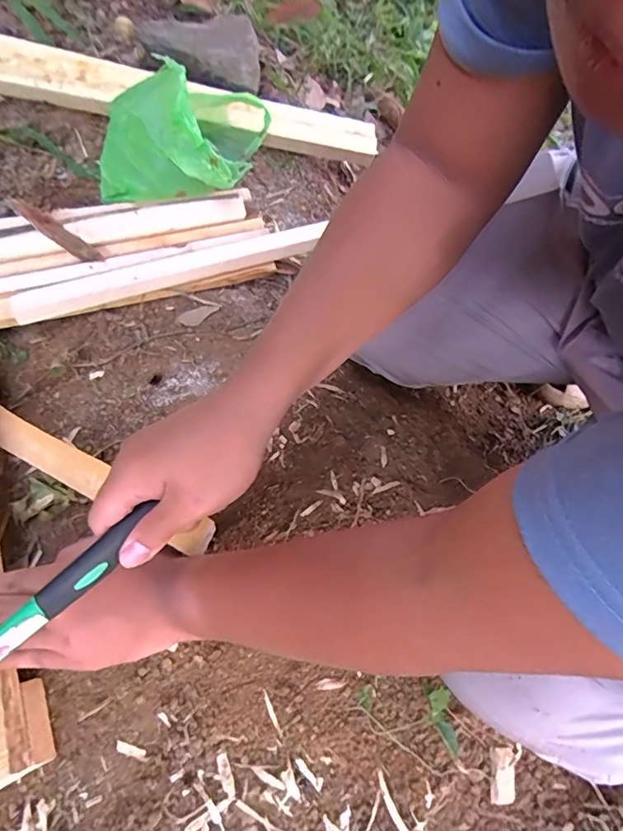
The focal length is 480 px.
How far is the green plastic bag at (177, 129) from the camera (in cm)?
61.3
